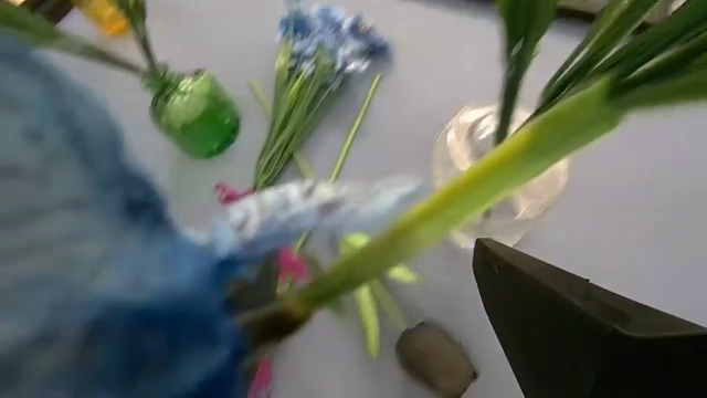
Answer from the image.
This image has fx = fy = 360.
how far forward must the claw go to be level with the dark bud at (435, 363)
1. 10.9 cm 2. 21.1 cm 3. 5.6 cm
3. 5.6 cm
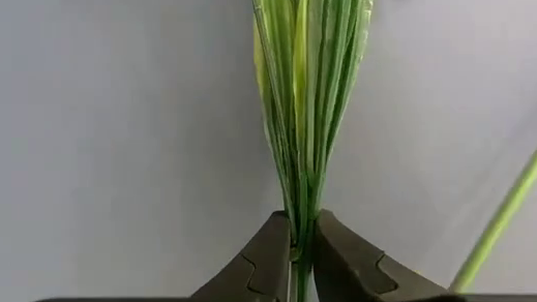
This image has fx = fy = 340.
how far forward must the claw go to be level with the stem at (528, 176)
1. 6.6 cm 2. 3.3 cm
2. 3.3 cm
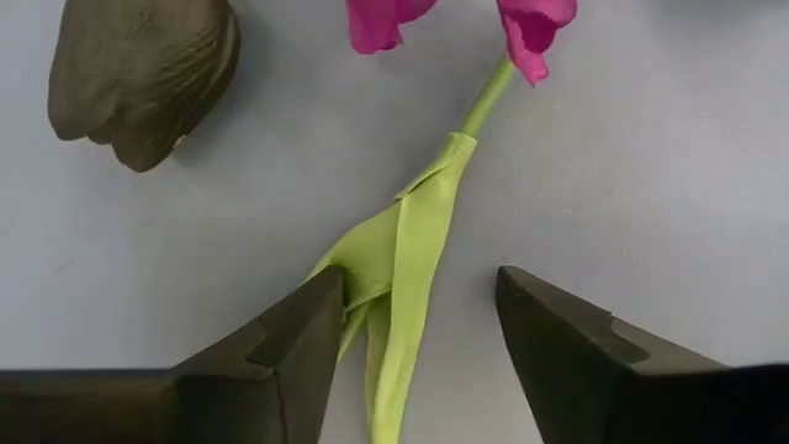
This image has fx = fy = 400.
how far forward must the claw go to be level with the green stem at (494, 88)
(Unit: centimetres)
0.9 cm
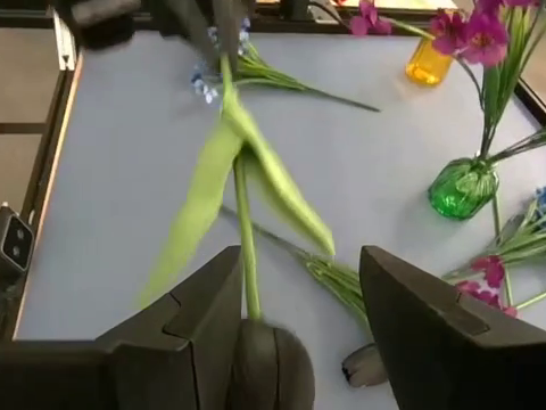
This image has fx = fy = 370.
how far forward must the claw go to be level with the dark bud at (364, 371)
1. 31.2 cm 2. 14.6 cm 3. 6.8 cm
2. 14.6 cm
